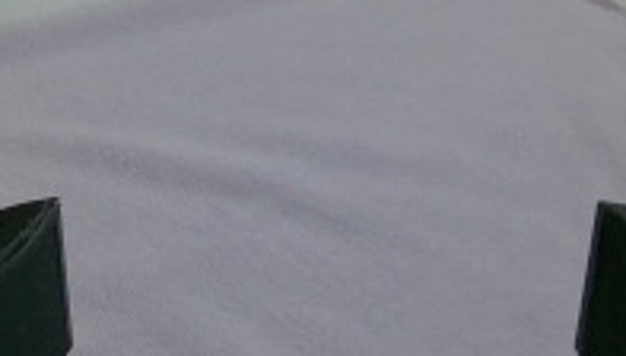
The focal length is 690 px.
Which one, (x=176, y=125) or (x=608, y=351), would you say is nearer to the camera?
(x=608, y=351)

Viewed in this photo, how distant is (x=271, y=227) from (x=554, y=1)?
10.65 inches

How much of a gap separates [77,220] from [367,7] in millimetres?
205

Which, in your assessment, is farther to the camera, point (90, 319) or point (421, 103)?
point (421, 103)

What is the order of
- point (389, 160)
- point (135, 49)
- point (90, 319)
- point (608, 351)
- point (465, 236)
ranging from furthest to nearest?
point (135, 49), point (389, 160), point (465, 236), point (90, 319), point (608, 351)

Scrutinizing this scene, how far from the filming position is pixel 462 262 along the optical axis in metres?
0.22

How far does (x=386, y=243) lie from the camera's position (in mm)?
222

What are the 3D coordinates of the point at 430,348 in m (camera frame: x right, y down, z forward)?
(0.032, 0.047, 0.193)

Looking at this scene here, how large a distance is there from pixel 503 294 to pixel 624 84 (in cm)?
17.6

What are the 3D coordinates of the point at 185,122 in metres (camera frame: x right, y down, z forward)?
(-0.046, -0.020, 0.249)

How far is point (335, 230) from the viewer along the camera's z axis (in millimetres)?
222

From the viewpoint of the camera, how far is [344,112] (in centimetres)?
27.5

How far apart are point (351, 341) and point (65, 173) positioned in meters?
0.10

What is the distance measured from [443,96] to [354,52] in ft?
0.15

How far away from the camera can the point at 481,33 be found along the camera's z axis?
35.5 centimetres

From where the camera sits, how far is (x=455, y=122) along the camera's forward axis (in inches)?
11.24

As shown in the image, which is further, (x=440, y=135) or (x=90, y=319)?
(x=440, y=135)

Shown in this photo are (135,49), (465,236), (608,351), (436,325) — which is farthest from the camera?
(135,49)

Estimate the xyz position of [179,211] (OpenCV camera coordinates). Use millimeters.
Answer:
(-42, 11, 213)

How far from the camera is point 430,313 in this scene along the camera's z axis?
0.667 ft

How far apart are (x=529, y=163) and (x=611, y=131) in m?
0.06

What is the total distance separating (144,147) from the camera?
0.23m

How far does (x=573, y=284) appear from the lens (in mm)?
225
